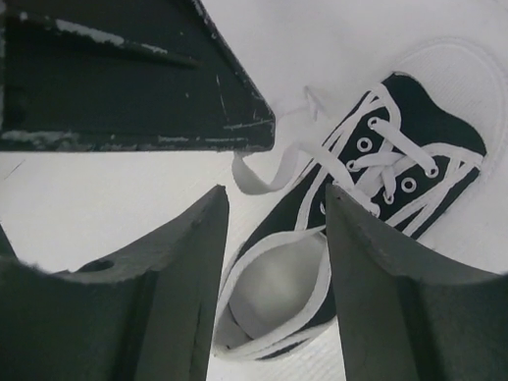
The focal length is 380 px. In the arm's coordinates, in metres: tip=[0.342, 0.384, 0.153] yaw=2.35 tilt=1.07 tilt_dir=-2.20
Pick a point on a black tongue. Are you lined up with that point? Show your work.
Black tongue: at (428, 125)
Where the gripper would land if it went straight down: (311, 201)
Offset right in the picture ≈ 0.065 m
Offset up in the picture ≈ 0.045 m
Picture right, in the arm's axes = (cos(yaw), sin(yaw)) = (cos(2.35), sin(2.35)) = (-0.703, 0.711)
Picture up, in the arm's axes = (-sin(yaw), cos(yaw)) = (-0.711, -0.703)
Move = offset right · picture right + offset up · picture up = 0.065 · (-0.703, 0.711) + 0.045 · (-0.711, -0.703) = (-0.078, 0.015) m
Target = tip + move = (0.342, 0.384) + (-0.078, 0.015) = (0.264, 0.399) m
Distance to move = √((-0.078)² + 0.015²) = 0.079 m
Lined up (within 0.02 m)? 0.079 ≥ 0.02, so no
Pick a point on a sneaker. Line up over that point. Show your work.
Sneaker: at (403, 155)
Where the gripper would land if it went straight down: (311, 201)
Offset right in the picture ≈ 0.050 m
Offset up in the picture ≈ 0.026 m
Picture right, in the arm's axes = (cos(yaw), sin(yaw)) = (cos(2.35), sin(2.35)) = (-0.703, 0.711)
Picture up, in the arm's axes = (-sin(yaw), cos(yaw)) = (-0.711, -0.703)
Move = offset right · picture right + offset up · picture up = 0.050 · (-0.703, 0.711) + 0.026 · (-0.711, -0.703) = (-0.054, 0.017) m
Target = tip + move = (0.342, 0.384) + (-0.054, 0.017) = (0.288, 0.401) m
Distance to move = √((-0.054)² + 0.017²) = 0.057 m
Lined up before the move (within 0.02 m)? 0.057 ≥ 0.02, so no
